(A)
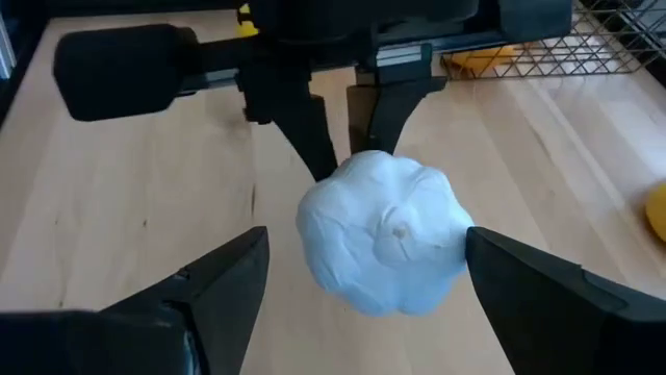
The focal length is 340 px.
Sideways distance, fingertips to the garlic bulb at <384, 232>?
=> 0.5 centimetres to the right.
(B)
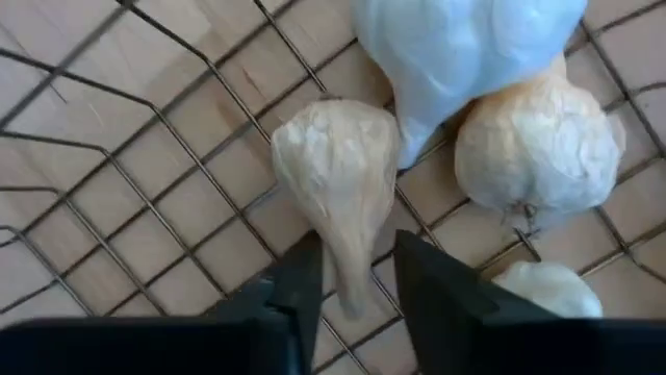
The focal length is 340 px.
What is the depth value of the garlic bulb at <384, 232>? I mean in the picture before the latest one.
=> 10.5 centimetres.
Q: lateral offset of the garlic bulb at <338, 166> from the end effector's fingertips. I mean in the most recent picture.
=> 0.9 centimetres to the left.
